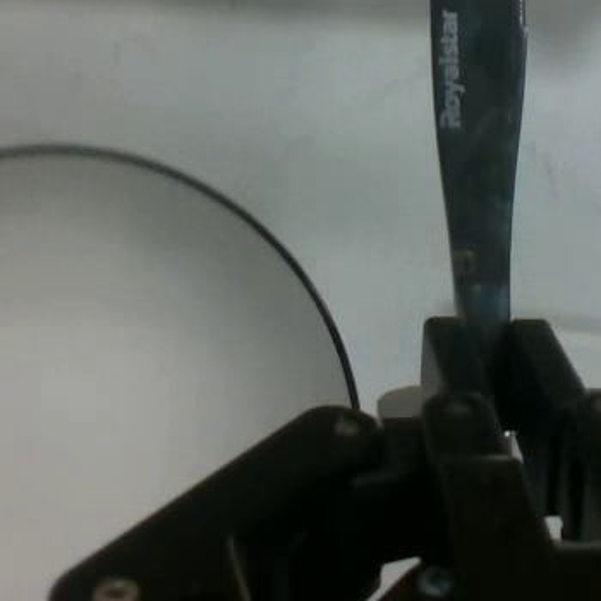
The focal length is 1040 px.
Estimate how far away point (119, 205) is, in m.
0.313
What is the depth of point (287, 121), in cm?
33.3
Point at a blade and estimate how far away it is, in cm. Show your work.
Pixel: (478, 16)
Endpoints: (434, 61), (525, 59)
Span in pixels = √((525 − 434)² + (61 − 59)²) = 91 px
Actual span ≈ 1.5 cm
Depth = focal length × actual span ÷ span in pixels = 1040 × 1.5 ÷ 91 = 17.1 cm
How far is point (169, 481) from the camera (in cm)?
30.3
